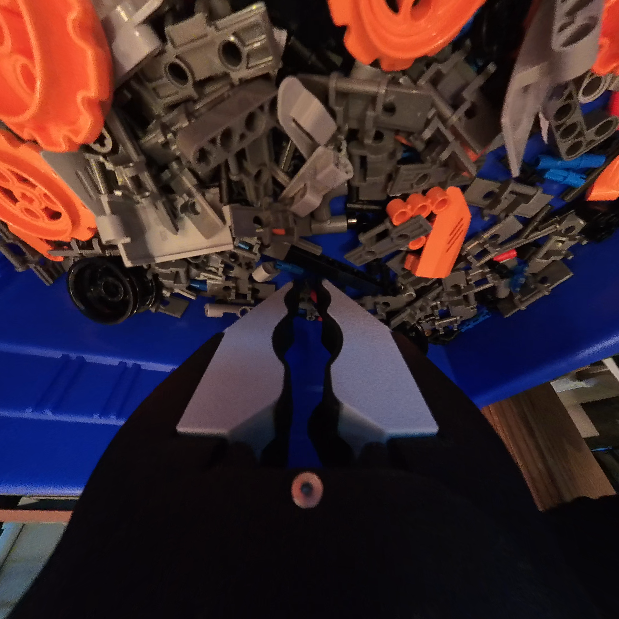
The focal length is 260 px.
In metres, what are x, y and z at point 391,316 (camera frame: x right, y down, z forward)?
(0.051, 0.004, 0.161)

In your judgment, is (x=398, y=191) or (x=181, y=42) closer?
(x=181, y=42)

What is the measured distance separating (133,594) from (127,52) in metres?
0.104

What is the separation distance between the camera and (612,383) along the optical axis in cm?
151.6

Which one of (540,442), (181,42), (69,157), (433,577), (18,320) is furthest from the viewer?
(540,442)

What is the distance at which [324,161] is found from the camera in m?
0.086

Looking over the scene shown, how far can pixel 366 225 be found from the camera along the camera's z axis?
0.117 metres

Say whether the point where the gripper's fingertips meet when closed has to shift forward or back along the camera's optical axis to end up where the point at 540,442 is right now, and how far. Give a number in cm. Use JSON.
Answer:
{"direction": "forward", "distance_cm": 18.3}

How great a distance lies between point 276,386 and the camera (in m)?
0.074

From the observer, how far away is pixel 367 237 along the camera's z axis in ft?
0.373

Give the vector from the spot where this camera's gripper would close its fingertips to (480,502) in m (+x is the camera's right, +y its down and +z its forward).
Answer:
(0.033, 0.053, -0.101)

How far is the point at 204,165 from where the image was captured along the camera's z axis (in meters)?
0.068

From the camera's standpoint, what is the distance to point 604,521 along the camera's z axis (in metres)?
0.209

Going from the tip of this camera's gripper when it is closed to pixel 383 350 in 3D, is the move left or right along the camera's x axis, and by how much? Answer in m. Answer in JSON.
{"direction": "right", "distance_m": 0.025}

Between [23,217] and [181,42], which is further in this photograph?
[23,217]

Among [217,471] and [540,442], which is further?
[540,442]

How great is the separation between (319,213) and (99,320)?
0.362 ft

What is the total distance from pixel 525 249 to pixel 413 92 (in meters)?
0.105

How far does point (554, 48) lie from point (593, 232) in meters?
0.103

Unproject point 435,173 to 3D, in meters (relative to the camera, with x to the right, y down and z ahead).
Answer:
(0.046, -0.050, 0.095)

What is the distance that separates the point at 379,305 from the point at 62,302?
0.166m

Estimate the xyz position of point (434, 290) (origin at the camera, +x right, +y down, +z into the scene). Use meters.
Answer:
(0.073, -0.011, 0.151)

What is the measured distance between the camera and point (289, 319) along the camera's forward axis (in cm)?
10.3

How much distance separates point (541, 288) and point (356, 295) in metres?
0.096

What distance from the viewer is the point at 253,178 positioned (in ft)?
0.302

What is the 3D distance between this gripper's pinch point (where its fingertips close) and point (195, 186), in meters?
0.077

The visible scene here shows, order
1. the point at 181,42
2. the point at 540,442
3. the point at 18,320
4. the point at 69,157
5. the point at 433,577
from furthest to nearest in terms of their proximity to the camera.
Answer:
the point at 540,442, the point at 18,320, the point at 69,157, the point at 181,42, the point at 433,577
